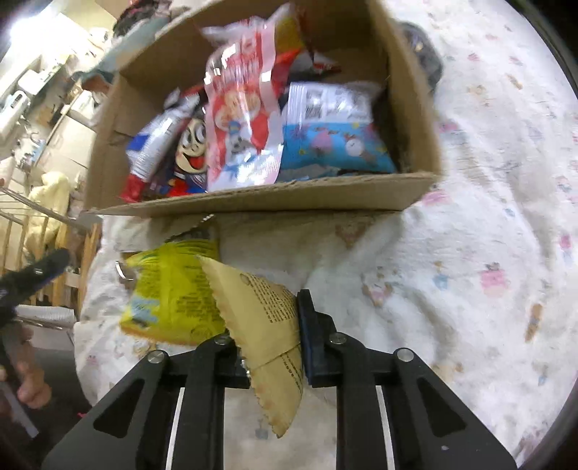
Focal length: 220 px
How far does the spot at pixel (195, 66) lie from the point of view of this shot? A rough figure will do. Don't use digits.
One hundred eighty-eight millimetres
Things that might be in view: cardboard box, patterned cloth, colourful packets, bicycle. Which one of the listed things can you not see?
Bicycle
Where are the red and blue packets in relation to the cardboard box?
The red and blue packets are inside the cardboard box.
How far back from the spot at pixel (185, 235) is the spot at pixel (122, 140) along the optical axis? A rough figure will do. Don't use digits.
Thirty-two millimetres
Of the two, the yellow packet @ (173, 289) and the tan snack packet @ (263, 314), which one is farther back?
The yellow packet
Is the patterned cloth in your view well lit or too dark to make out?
The cloth is well lit and its faded pattern can be made out.
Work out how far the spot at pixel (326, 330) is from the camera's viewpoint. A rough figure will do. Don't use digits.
Eighty-eight millimetres
